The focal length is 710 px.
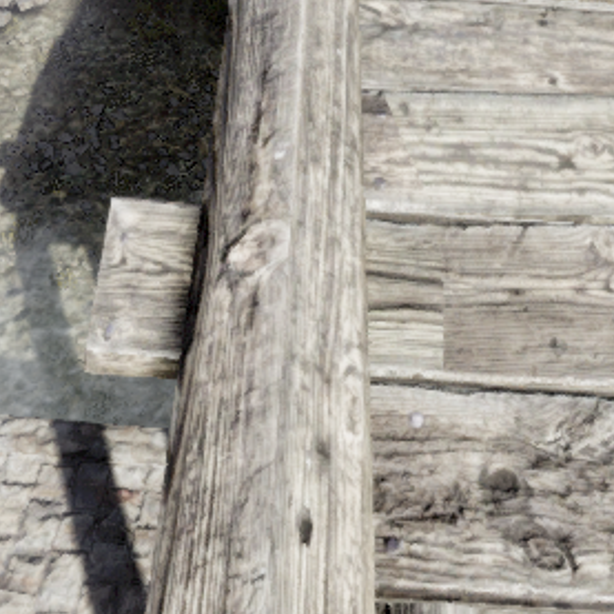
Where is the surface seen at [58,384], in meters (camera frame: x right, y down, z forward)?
(-2.99, 0.86, 8.85)

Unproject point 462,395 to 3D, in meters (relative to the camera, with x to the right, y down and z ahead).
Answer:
(0.33, 0.18, 1.57)

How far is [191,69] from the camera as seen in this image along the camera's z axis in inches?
460

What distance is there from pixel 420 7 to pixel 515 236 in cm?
86

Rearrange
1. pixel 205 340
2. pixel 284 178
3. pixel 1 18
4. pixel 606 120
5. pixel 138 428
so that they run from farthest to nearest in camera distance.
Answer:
pixel 1 18 > pixel 138 428 > pixel 606 120 > pixel 284 178 > pixel 205 340

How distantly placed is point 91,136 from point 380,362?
10.3 metres

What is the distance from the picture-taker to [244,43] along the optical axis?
182 centimetres

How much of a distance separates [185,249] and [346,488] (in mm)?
691

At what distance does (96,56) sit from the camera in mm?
11702

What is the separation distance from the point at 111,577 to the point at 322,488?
19.1 feet

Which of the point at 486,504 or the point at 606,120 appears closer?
the point at 486,504

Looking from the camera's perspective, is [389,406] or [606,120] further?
[606,120]

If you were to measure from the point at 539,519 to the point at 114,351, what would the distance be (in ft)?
3.12

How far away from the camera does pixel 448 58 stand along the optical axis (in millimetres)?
2002

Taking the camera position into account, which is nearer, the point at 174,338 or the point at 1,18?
the point at 174,338

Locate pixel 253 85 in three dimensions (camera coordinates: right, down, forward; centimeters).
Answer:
(-14, -57, 174)

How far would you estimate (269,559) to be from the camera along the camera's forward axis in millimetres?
1238

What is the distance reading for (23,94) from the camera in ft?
36.6

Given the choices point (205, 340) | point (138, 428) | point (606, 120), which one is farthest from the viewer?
point (138, 428)

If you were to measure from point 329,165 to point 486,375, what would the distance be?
23.3 inches

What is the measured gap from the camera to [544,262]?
5.55ft

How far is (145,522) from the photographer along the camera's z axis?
6844 millimetres

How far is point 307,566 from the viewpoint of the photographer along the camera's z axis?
126cm
